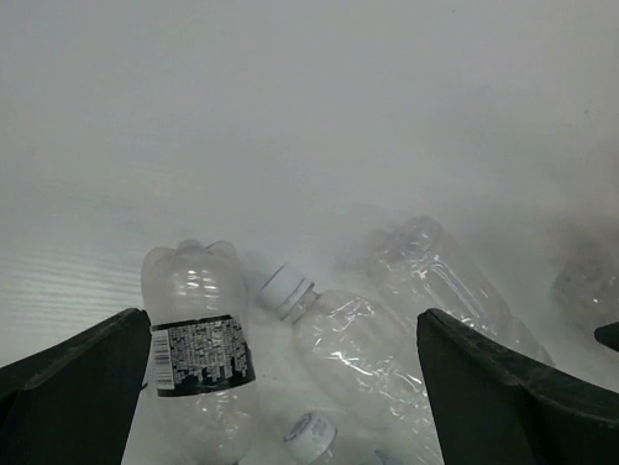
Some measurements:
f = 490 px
Q: Depth comparison between the spot at pixel (184, 372) and the spot at pixel (304, 414): which is farther?
A: the spot at pixel (304, 414)
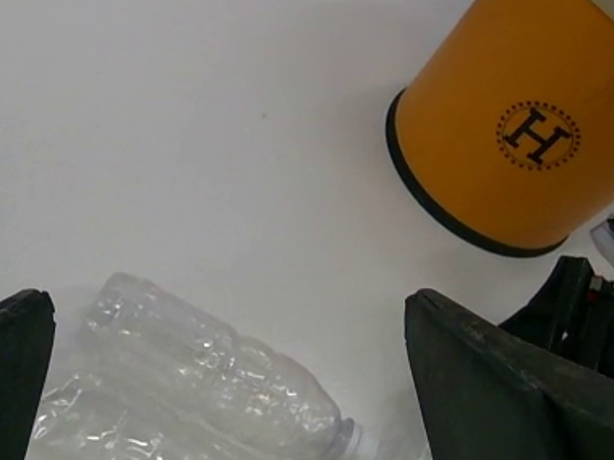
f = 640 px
Q: Depth comparison between the spot at pixel (86, 73) and the spot at pixel (229, 358): which is farther?
A: the spot at pixel (86, 73)
